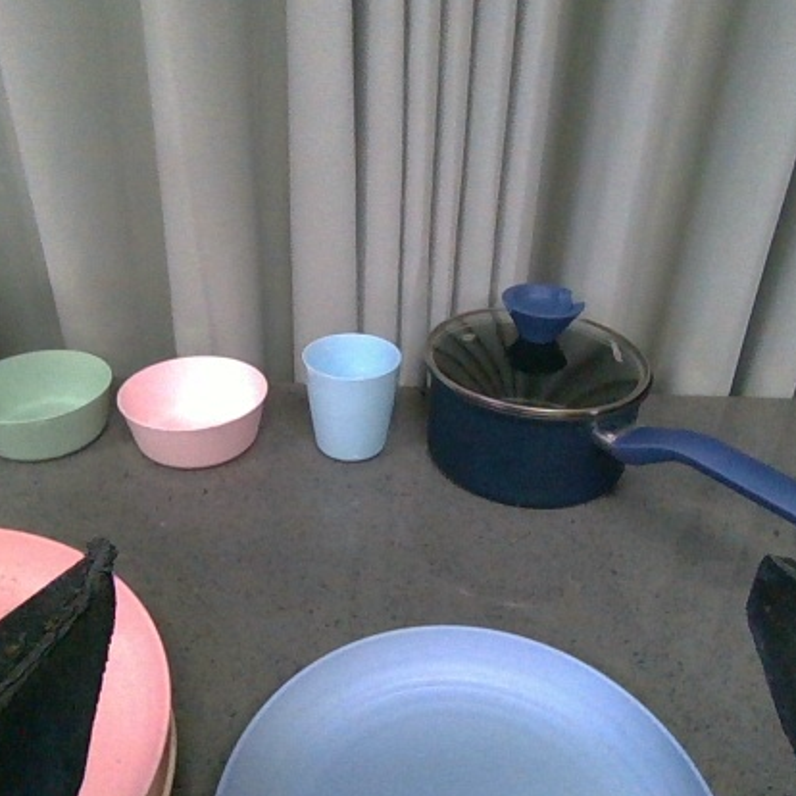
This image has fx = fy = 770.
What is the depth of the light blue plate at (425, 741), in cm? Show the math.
Actual size ≈ 20.7 cm
Edge pixels: (239, 742), (677, 742)
Size in the image = 677 - 239 = 438 px
Distance from the camera = focal length × actual size / size in the image = 770 × 20.7 / 438 = 36.4 cm
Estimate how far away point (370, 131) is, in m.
0.595
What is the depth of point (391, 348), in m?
0.605
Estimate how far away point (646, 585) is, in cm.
49.2
